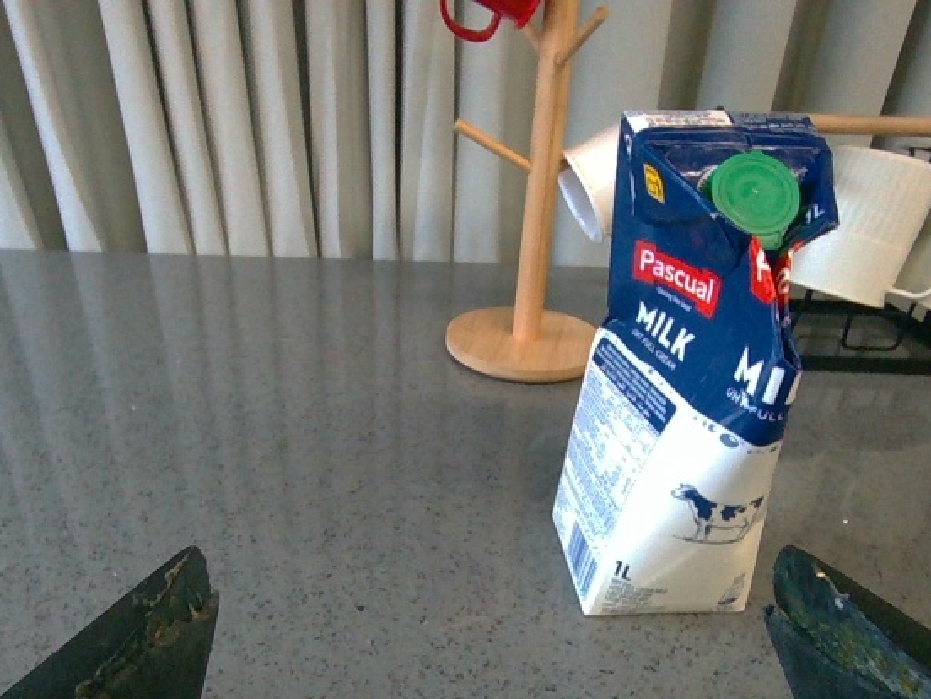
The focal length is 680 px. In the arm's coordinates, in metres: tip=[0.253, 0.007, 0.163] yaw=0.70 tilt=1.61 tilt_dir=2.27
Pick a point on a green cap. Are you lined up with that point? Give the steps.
Green cap: at (751, 186)
Spot straight below the gripper: below the image
Offset right in the image: about 0.101 m
Offset up in the image: about 0.152 m
Image right, in the arm's axes = (cos(yaw), sin(yaw)) = (cos(0.70), sin(0.70)) = (0.765, 0.644)
Image up, in the arm's axes = (-sin(yaw), cos(yaw)) = (-0.644, 0.765)
Move = offset right * image right + offset up * image up = 0.101 * (0.765, 0.644) + 0.152 * (-0.644, 0.765) = (-0.021, 0.181) m
Goal = tip + move = (0.253, 0.007) + (-0.021, 0.181) = (0.232, 0.188) m
Length of the move = sqrt((-0.021)^2 + 0.181^2) = 0.182 m
Lined up (within 0.02 m)? 0.182 >= 0.02, so no
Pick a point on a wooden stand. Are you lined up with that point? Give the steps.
Wooden stand: at (523, 341)
Spot straight below the gripper: below the image
Offset right in the image: about 0.079 m
Offset up in the image: about 0.417 m
Image right, in the arm's axes = (cos(yaw), sin(yaw)) = (cos(0.70), sin(0.70)) = (0.765, 0.644)
Image up, in the arm's axes = (-sin(yaw), cos(yaw)) = (-0.644, 0.765)
Move = offset right * image right + offset up * image up = 0.079 * (0.765, 0.644) + 0.417 * (-0.644, 0.765) = (-0.208, 0.370) m
Goal = tip + move = (0.253, 0.007) + (-0.208, 0.370) = (0.045, 0.377) m
Length of the move = sqrt((-0.208)^2 + 0.370^2) = 0.424 m
Lined up (within 0.02 m)? 0.424 >= 0.02, so no
